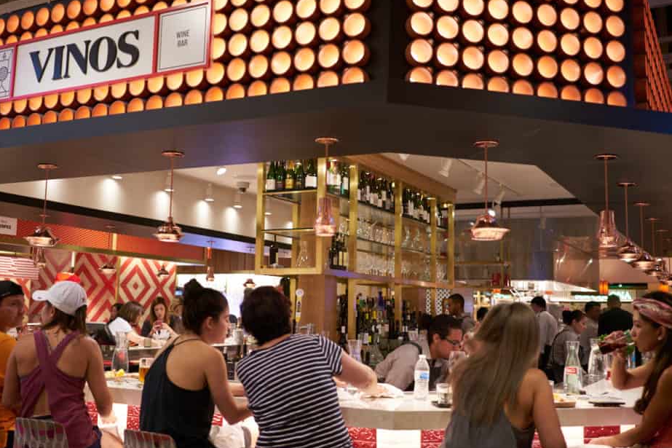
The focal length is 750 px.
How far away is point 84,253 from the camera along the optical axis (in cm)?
1293

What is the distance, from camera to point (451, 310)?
9213 mm

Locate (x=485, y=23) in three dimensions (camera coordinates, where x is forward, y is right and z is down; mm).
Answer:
(4283, 847, -1136)

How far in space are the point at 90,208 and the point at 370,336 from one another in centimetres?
414

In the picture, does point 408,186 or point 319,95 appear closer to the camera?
point 319,95

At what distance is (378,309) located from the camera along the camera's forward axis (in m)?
8.83

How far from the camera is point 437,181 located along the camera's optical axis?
10348 mm

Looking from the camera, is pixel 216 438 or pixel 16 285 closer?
pixel 216 438

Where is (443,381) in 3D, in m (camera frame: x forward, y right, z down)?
(4.00, 0.57, 0.83)

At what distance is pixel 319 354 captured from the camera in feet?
9.52

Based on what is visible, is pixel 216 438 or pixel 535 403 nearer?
pixel 535 403

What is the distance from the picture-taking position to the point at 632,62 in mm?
4485

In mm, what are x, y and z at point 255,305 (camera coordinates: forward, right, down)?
(2959, -315, 321)

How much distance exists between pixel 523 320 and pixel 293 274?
4904 mm

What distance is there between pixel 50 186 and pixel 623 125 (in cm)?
729

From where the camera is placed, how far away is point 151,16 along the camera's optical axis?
15.5 feet

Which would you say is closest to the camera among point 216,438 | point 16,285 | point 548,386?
point 548,386

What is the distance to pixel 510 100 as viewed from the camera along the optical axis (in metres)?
4.08

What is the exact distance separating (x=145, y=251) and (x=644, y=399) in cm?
1167

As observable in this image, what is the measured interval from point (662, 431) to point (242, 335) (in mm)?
5035

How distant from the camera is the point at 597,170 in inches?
224

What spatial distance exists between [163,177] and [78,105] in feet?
20.5

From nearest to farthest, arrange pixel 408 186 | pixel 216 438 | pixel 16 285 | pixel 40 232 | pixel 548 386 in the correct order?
pixel 548 386
pixel 216 438
pixel 16 285
pixel 40 232
pixel 408 186
